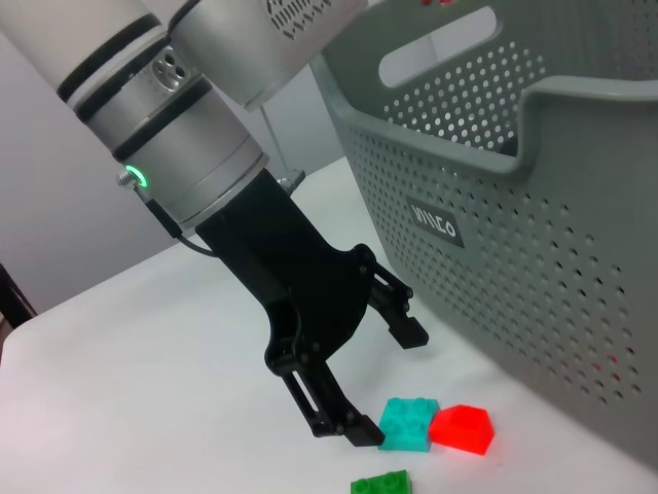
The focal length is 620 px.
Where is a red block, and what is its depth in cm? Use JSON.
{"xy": [463, 427], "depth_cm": 33.6}
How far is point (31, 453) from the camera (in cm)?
48.1
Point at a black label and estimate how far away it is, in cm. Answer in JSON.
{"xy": [439, 221], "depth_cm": 33.8}
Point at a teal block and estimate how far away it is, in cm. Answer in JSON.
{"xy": [407, 419], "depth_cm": 35.8}
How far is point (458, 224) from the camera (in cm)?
31.9
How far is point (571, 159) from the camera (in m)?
0.22
